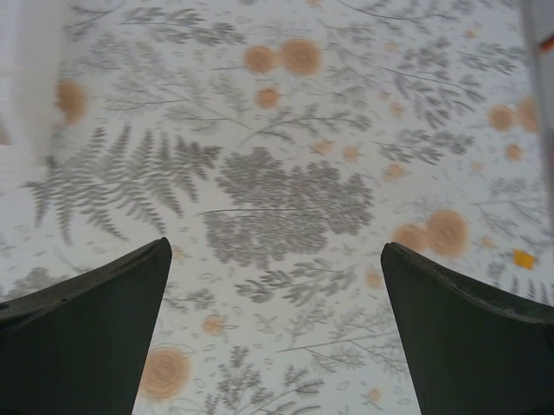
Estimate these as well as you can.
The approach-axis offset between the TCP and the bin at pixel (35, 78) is 13.2 centimetres.
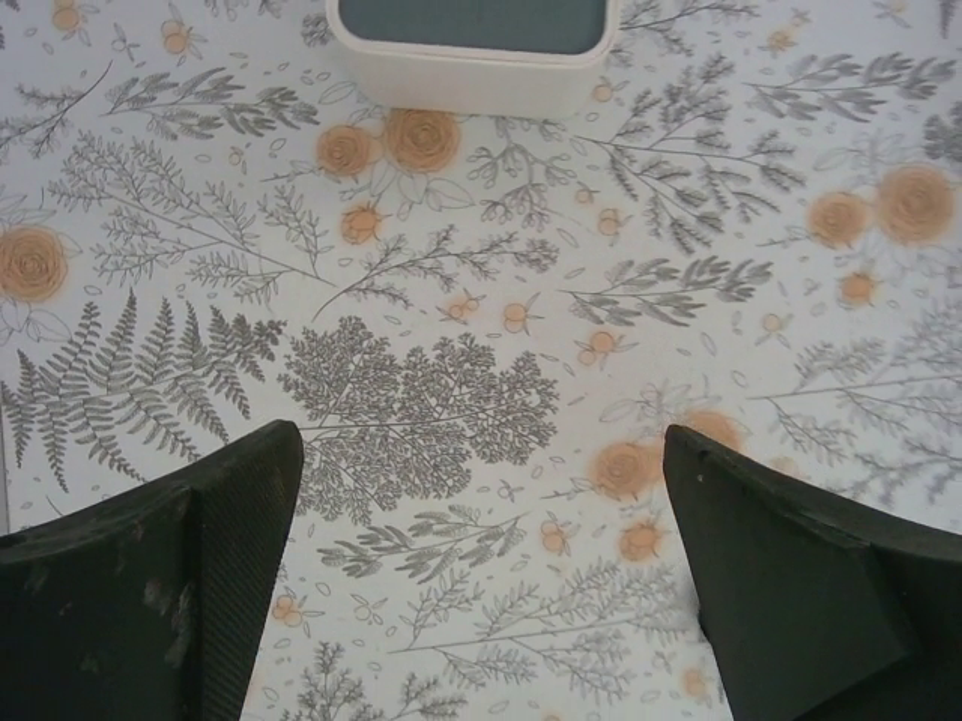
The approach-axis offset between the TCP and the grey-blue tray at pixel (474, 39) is 18.6 centimetres.
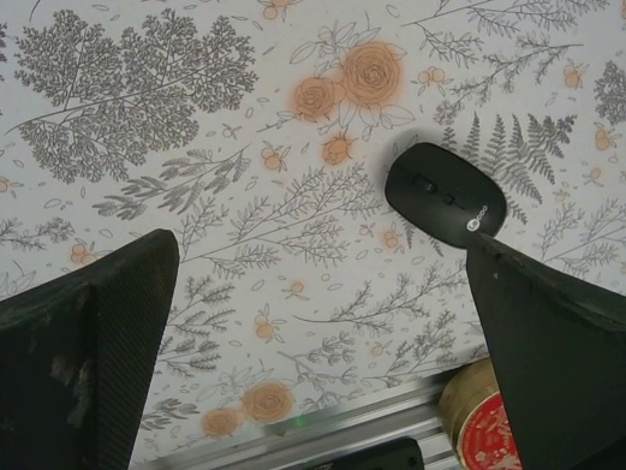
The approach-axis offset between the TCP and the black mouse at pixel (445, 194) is 12.1 centimetres.
